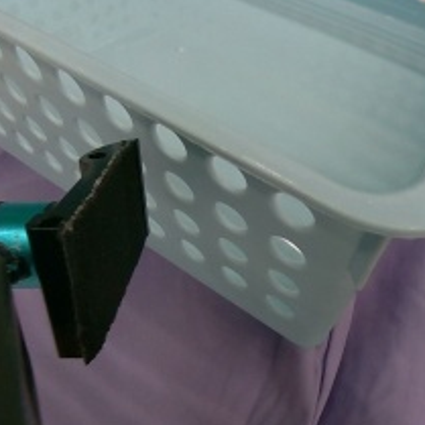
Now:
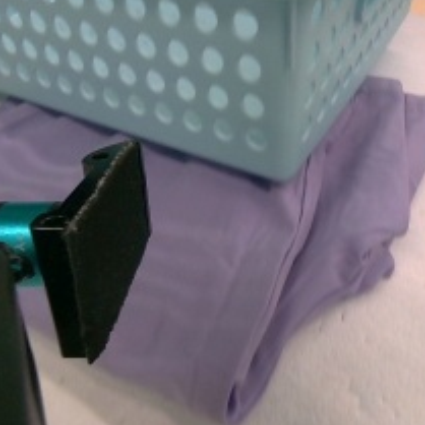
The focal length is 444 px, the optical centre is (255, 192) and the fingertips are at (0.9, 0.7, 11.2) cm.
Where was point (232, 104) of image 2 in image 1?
[254, 265]
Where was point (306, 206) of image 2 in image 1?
[328, 368]
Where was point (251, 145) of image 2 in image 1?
[272, 306]
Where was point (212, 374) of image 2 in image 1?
out of view
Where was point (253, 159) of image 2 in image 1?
[271, 317]
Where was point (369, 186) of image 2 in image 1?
[413, 346]
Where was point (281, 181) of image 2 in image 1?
[301, 349]
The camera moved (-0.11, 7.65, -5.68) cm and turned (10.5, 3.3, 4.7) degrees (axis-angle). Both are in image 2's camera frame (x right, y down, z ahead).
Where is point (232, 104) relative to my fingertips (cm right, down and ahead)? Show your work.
Match in image 1: (254, 265)
Lens distortion: small
Without the rotation = (254, 265) rotated by (-10.5, -3.3, -4.7) degrees = (237, 353)
Parallax in y = 353 - 104 = 249 px
Pixels from centre = 353 - 192 = 161 px
Depth = (focal length · move down - pixels from centre · move ahead) / parallax = (444 · 7.65 - 161 · (-5.68)) / 249 = (3396.6 - (-914.48)) / 249 = 4311.08 / 249 = 17.3 cm
Right of the camera = (x - centre x) · depth / focal length = (232 - 255) · 17.3 / 444 = -0.9 cm
Down from the camera = (y - centre y) · depth / focal length = (104 - 192) · 17.3 / 444 = -3.4 cm
Offset = (right, down, depth) - fingertips = (-0.9, -3.4, 17.3) - (0.9, 0.7, 11.2) = (-1.8, -4.1, 6.1) cm
Between the fingers? no
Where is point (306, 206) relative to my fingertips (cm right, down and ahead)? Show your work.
Match in image 1: (328, 368)
Lens distortion: small
Without the rotation = (328, 368) rotated by (-10.5, -3.3, -4.7) degrees = (326, 462)
Parallax in y = 462 - 206 = 256 px
Pixels from centre = 462 - 192 = 270 px
Depth = (focal length · move down - pixels from centre · move ahead) / parallax = (444 · 7.65 - 270 · (-5.68)) / 256 = (3396.6 - (-1533.6)) / 256 = 4930.2 / 256 = 19.3 cm
Right of the camera = (x - centre x) · depth / focal length = (306 - 255) · 19.3 / 444 = 2.2 cm
Down from the camera = (y - centre y) · depth / focal length = (206 - 192) · 19.3 / 444 = 0.6 cm
Offset = (right, down, depth) - fingertips = (2.2, 0.6, 19.3) - (0.9, 0.7, 11.2) = (1.3, -0.1, 8.1) cm
Between the fingers? no
